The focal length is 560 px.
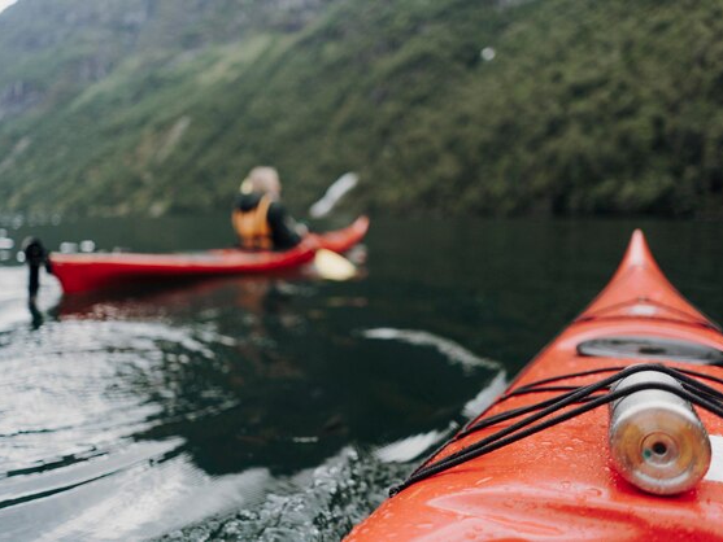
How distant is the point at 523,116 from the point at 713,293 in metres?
51.0

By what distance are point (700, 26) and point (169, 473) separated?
117 feet

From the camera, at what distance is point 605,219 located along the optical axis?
30344mm

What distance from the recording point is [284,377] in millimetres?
5056

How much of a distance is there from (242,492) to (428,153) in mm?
64370

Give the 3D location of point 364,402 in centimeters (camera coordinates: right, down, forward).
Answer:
(2, 106, 447)

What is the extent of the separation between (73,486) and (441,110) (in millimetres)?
78717

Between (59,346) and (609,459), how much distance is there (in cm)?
535

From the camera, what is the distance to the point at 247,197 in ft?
32.7

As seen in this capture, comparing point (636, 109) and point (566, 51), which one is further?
point (566, 51)

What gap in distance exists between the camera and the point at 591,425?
1.94m

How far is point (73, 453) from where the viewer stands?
339 cm

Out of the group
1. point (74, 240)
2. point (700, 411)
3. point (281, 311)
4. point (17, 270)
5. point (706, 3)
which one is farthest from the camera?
point (706, 3)

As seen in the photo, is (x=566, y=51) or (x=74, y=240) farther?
(x=566, y=51)

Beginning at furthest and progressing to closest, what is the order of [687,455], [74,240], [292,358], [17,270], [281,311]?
[74,240]
[17,270]
[281,311]
[292,358]
[687,455]

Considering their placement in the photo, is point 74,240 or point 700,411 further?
point 74,240

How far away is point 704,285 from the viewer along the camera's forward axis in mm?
9309

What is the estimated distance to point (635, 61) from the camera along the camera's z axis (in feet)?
159

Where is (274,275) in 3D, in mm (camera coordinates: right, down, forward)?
(-1582, 82, 10104)

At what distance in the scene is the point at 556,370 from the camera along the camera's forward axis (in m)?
3.21

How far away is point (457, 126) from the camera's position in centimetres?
6629

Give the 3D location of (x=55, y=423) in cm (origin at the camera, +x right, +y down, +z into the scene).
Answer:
(-209, 104, 378)

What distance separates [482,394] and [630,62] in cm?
5376
